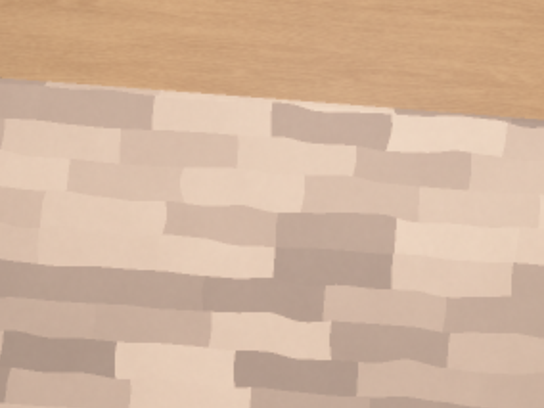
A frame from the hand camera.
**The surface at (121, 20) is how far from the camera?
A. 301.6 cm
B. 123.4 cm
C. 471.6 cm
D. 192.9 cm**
B.

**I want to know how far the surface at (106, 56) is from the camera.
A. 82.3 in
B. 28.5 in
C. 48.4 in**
C.

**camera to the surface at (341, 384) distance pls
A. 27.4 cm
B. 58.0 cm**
A.

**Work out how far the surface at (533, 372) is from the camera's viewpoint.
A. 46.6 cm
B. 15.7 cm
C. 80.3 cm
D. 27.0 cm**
D.

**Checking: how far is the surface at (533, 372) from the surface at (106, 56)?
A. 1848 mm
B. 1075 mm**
B.

